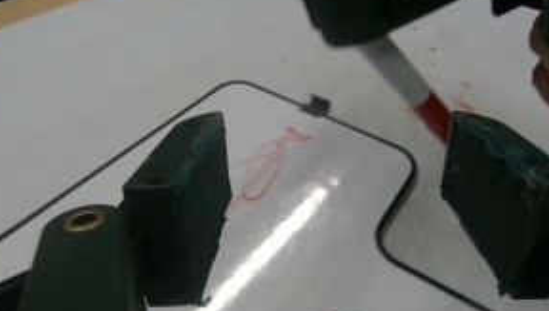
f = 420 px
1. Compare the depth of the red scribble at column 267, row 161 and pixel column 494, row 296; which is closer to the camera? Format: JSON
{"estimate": "pixel column 494, row 296"}
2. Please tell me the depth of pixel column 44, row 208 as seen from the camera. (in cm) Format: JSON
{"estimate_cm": 23.8}
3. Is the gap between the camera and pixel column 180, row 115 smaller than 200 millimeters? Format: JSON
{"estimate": false}
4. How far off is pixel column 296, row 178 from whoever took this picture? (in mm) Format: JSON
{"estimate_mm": 252}
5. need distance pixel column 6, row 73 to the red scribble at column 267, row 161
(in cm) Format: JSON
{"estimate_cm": 22.6}
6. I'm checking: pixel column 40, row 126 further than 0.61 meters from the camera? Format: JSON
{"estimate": false}
